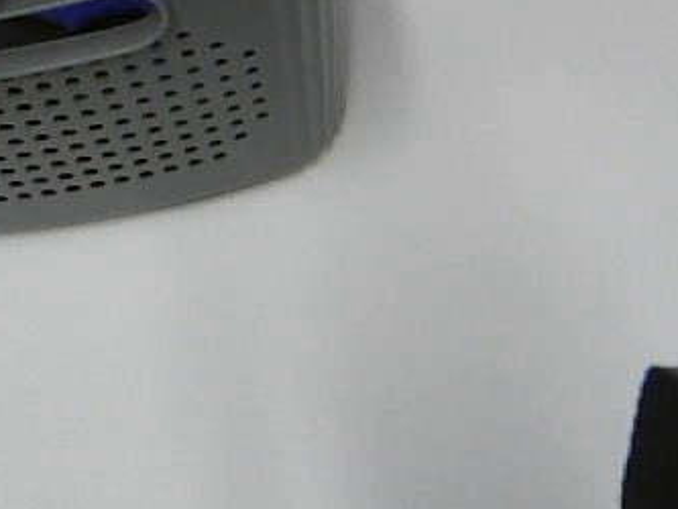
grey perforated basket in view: Y
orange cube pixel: Orange cube not found
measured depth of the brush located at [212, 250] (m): Not in view
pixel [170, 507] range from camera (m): 0.380
